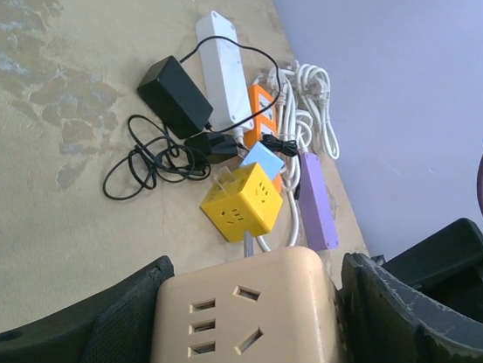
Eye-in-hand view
**Question:** If the hand keeps moving straight where it points, how far until the fingertips are level with the yellow cube socket?
**Answer:** approx. 6.8 inches

**Question:** fingertips—the black adapter seen at column 171, row 95 distance?
**Answer:** approx. 10.7 inches

**Question:** Looking at the fingertips, which is closer: the white power strip seen at column 223, row 72 or the beige plastic socket cube?
**Answer:** the beige plastic socket cube

